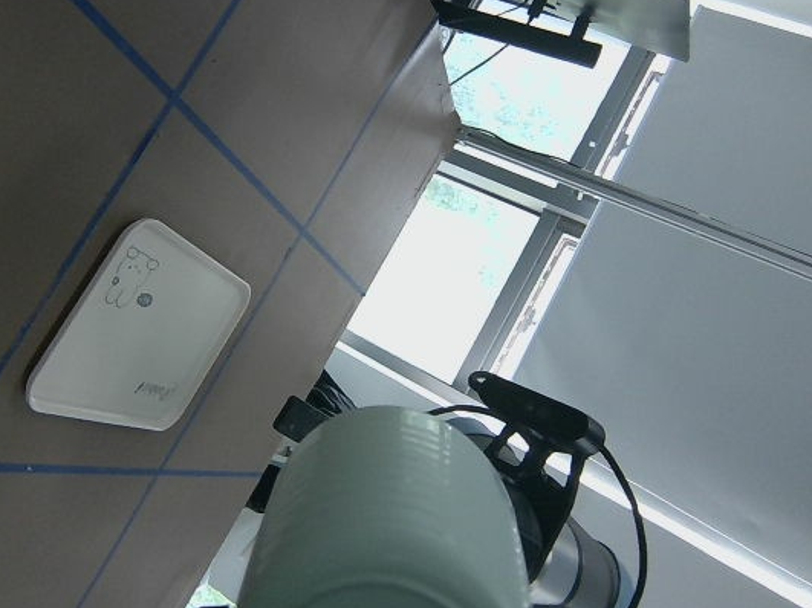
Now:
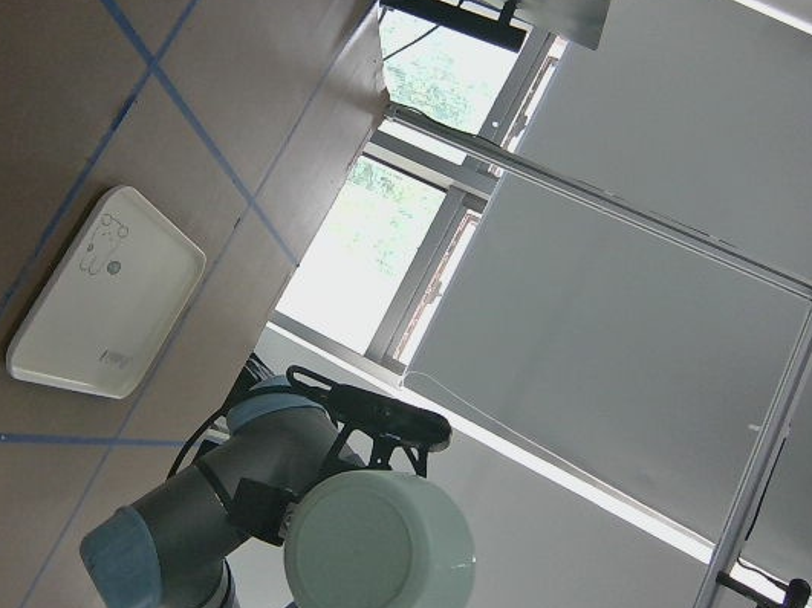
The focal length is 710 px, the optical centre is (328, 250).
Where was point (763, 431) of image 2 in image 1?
out of view
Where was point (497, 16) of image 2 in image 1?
[569, 31]
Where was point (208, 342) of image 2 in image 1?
[261, 374]
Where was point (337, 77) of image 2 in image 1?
[394, 102]
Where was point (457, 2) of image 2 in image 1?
[527, 19]
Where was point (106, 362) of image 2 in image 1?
[143, 394]
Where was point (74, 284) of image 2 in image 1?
[99, 318]
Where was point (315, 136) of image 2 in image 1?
[373, 163]
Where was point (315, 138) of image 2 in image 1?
[373, 165]
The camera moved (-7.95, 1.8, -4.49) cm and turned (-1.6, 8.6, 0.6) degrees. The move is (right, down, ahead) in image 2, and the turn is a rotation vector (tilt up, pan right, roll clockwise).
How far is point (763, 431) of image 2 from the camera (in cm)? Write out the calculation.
In image 1: out of view, so can't triangulate
Depth by eye ~ 128.1 cm
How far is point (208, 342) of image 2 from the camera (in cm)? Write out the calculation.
In image 1: (261, 374)
Lens distortion: small
With the camera's turn undone = (261, 374) rotated by (1.6, -8.6, -0.6) degrees = (153, 358)
Shift in x = 153 - 208 = -55 px
Pixels from centre = 153 - 328 = -175 px
Depth = (focal length * move right - pixels from centre * move ahead) / shift = (710 * (-7.95) - (-175) * (-4.49)) / (-55) = (-5644.5 - 785.75) / (-55) = -6430.25 / (-55) = 116.9 cm
